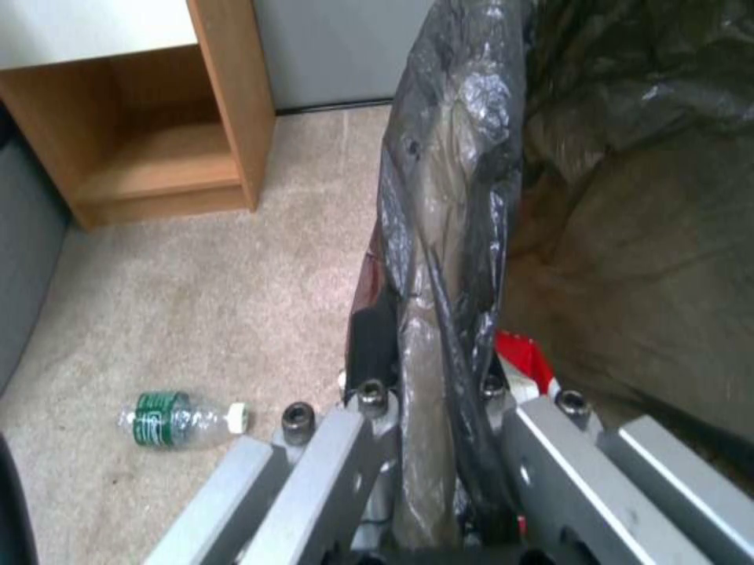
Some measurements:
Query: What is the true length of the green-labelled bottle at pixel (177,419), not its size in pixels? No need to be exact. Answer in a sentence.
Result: The true length of the green-labelled bottle at pixel (177,419), not its pixel size, is 216 mm.
